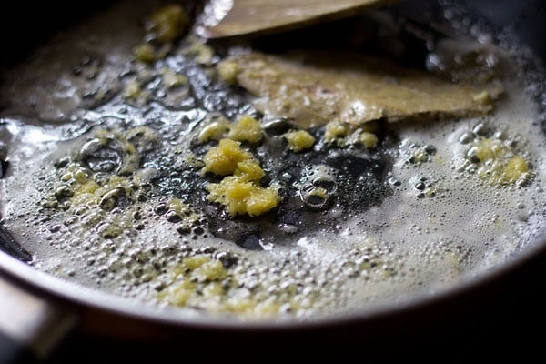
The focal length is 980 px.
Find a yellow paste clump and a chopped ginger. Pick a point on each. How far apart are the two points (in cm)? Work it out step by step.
Yellow paste clump: pixel (239, 181), depth ≈ 28.2 cm
Chopped ginger: pixel (243, 197), depth ≈ 27.7 cm
Gap across the image ≈ 0.5 cm
Depth gap = 28.2 - 27.7 = 0.5 cm
Straight-line distance = sqrt(gap across the image^2 + depth gap^2) = sqrt(0.5^2 + 0.5^2) = 0.7 cm
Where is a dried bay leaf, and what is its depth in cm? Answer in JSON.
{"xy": [352, 90], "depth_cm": 31.2}
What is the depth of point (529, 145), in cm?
29.4
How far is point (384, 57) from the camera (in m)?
0.329
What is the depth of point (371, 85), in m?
0.315
